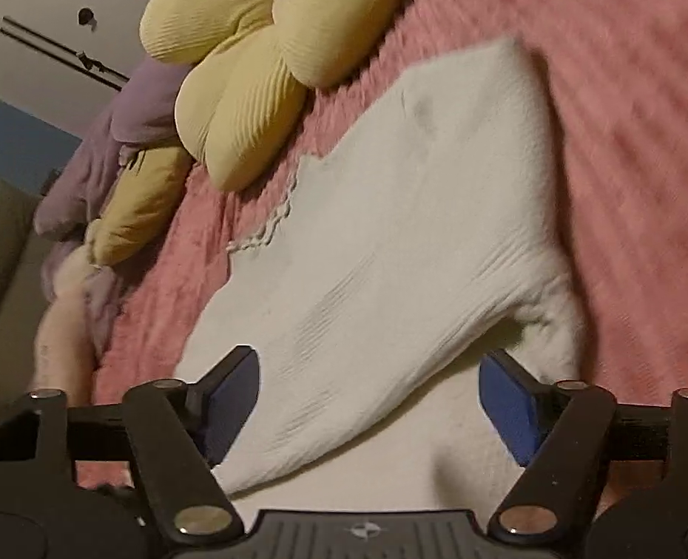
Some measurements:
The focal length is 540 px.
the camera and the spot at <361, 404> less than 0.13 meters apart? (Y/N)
N.
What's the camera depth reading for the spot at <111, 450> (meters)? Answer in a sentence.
The depth of the spot at <111, 450> is 0.089 meters.
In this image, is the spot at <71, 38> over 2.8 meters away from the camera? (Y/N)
N.
